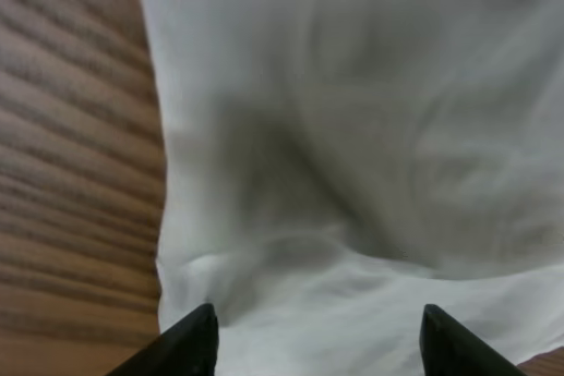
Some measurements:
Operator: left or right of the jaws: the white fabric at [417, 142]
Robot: right
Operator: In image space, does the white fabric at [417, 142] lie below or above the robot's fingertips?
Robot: above
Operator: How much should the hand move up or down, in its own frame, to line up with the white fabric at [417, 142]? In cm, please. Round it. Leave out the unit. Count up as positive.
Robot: 5
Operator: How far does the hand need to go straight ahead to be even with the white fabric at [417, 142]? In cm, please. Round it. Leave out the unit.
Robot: 1
